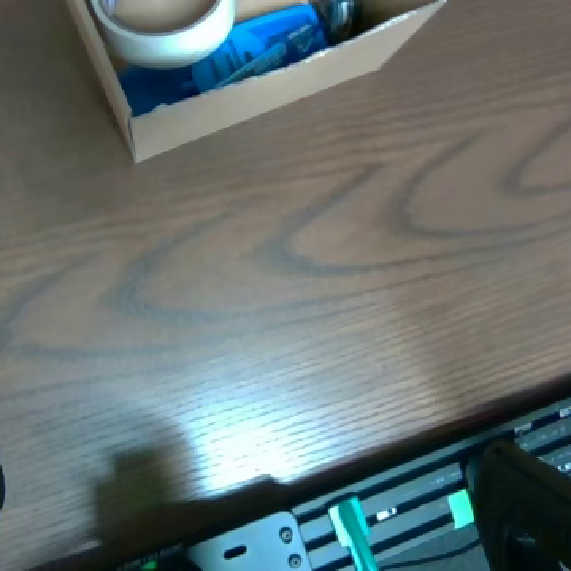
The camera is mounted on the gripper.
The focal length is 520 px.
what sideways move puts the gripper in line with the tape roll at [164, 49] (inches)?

The lateral move that lines the hand up with the tape roll at [164, 49] is 1.7 inches to the left.

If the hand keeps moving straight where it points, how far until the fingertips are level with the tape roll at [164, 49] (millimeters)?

To be level with the tape roll at [164, 49], the gripper must still advance 274 millimeters.

